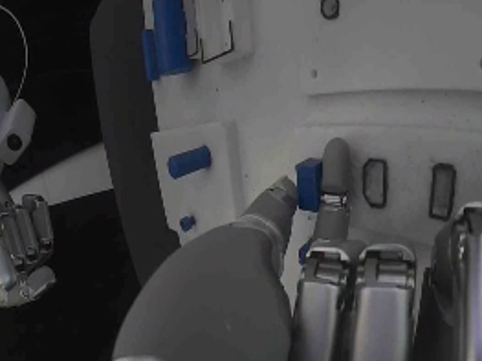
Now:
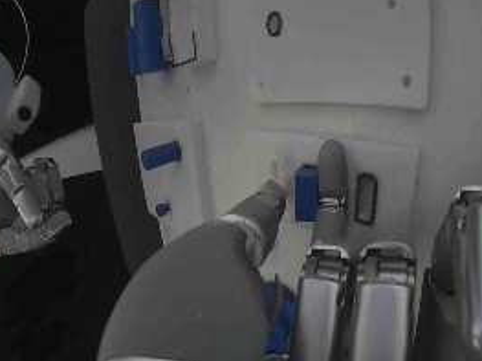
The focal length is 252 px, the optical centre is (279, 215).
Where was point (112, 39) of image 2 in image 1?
[123, 48]
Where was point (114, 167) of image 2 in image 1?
[128, 183]
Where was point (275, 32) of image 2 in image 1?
[332, 14]
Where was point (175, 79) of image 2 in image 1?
[200, 80]
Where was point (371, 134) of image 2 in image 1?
[443, 122]
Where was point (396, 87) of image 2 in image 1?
[475, 69]
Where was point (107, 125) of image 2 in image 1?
[118, 140]
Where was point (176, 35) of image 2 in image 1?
[205, 29]
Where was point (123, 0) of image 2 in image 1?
[136, 5]
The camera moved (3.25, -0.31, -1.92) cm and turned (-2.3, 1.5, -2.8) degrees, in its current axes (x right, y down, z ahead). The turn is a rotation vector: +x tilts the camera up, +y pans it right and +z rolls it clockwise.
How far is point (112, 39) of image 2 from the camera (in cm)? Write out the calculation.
Same point in image 1: (123, 48)
Lens distortion: too large to triangulate
Estimated depth ≈ 33.2 cm
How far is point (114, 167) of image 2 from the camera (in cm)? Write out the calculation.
Same point in image 1: (128, 183)
Lens distortion: too large to triangulate
Estimated depth ≈ 48.2 cm
